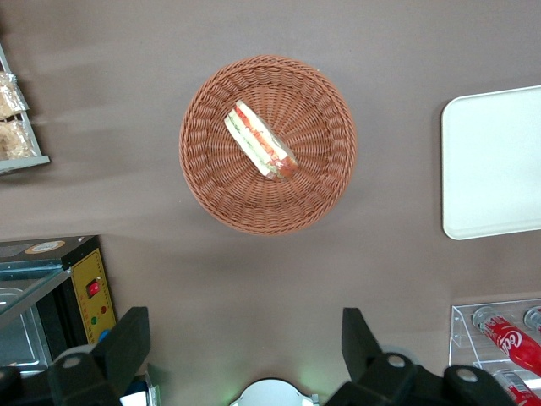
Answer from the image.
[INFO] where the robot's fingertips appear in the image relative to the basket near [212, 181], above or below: below
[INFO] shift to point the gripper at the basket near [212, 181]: left by 9.4 cm and up by 2.7 cm
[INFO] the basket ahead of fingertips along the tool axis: 43.7 cm
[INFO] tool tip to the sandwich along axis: 34.6 cm
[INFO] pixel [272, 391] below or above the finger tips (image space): below
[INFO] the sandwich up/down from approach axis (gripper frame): up by 9.7 cm
